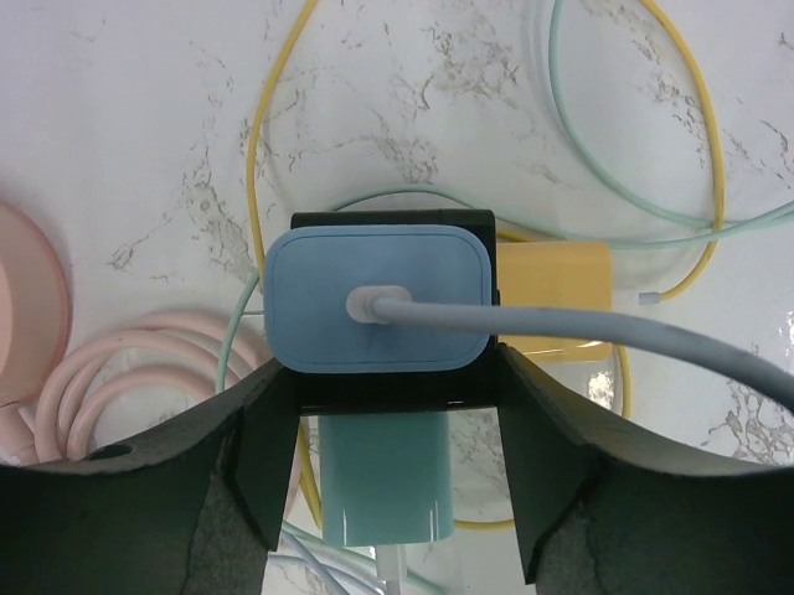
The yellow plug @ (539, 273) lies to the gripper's right.
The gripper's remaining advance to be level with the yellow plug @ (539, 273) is 3.1 cm.
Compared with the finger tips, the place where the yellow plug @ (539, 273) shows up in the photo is higher.
